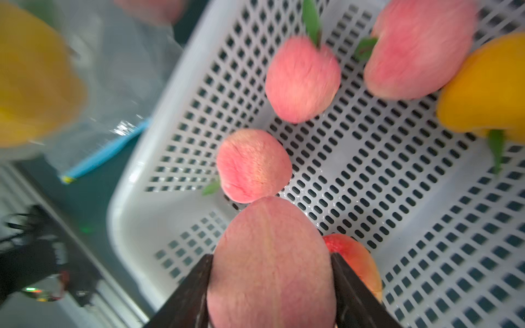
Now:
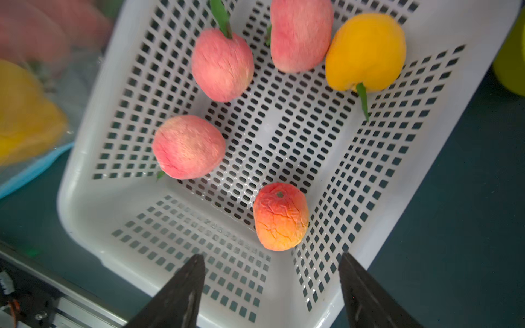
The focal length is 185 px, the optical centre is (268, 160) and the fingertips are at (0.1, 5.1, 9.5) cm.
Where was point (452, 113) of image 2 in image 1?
out of view
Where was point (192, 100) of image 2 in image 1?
[256, 114]
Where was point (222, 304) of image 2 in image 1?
out of view
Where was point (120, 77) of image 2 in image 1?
[191, 86]
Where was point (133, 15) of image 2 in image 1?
[217, 17]
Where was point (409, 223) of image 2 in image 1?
out of view
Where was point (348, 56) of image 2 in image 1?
[499, 92]
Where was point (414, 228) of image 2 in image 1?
out of view
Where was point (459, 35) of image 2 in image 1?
out of view
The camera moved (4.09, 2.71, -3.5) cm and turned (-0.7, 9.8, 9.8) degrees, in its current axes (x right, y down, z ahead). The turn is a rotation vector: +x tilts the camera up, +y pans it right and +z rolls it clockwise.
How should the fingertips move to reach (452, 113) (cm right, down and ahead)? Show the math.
Match in image 1: out of view, so can't triangulate
Depth by eye ≈ 13.1 cm
Right of the camera ≈ 13.1 cm
Down from the camera ≈ -3.1 cm
From the fingertips = (right, down, depth) - fingertips = (13.1, -3.1, 13.1) - (0.1, 5.1, 9.5) = (13.0, -8.2, 3.6) cm
Between the fingers? no
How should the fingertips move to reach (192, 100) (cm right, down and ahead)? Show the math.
Match in image 1: (256, 114)
Lens distortion: small
With the camera's turn undone = (256, 114) rotated by (0.7, -9.8, -9.8) degrees = (215, 116)
Parallax in x = 215 - 192 = 23 px
Pixels from centre = 215 - 268 = -53 px
Depth = (focal length × move right - pixels from centre × move ahead) / parallax = (185 × 4.09 - (-53) × (-3.5)) / 23 = (756.65 - 185.5) / 23 = 571.15 / 23 = 24.8 cm
Right of the camera ≈ -10.2 cm
Down from the camera ≈ -7.6 cm
From the fingertips = (right, down, depth) - fingertips = (-10.2, -7.6, 24.8) - (0.1, 5.1, 9.5) = (-10.3, -12.7, 15.3) cm
Between the fingers? no
